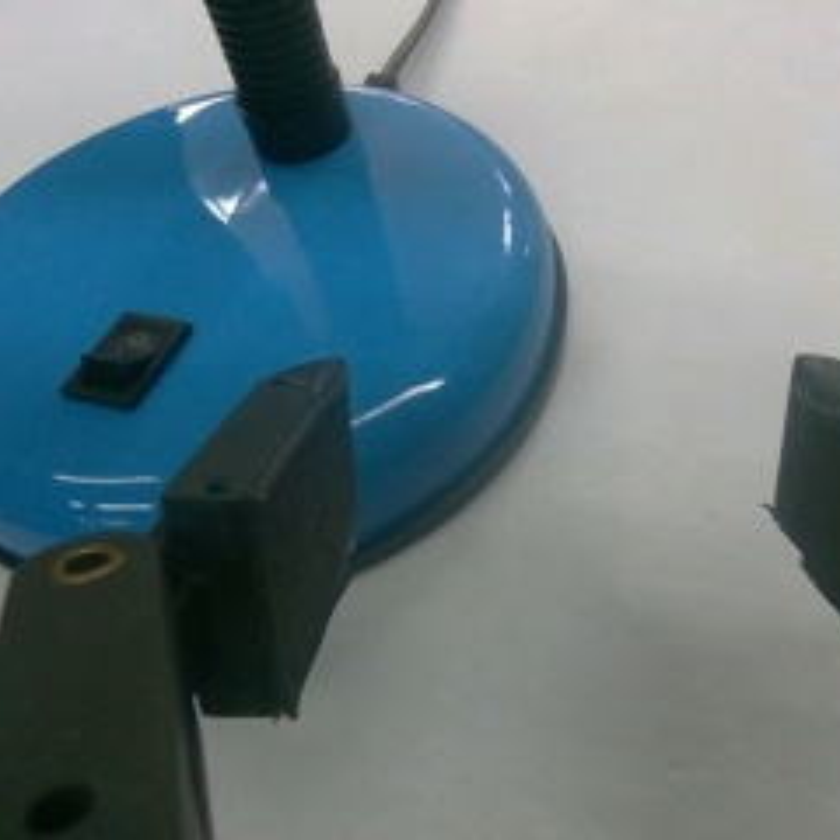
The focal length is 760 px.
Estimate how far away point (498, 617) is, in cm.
13.1
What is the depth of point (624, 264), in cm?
18.4
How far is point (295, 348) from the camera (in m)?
0.14
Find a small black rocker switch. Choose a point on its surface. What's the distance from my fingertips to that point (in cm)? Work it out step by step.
Where the fingertips would meet: pixel (573, 463), depth ~ 11.2 cm
Small black rocker switch: pixel (131, 362), depth ~ 13.5 cm
Ahead = object depth - fingertip depth = 13.5 - 11.2 = 2.3 cm
Right of the fingertips ~ -7.7 cm
Down from the fingertips ~ -1.7 cm
Total distance = sqrt(ahead**2 + right**2 + down**2) = sqrt(2.3**2 + (-7.7)**2 + (-1.7)**2) = 8.2 cm
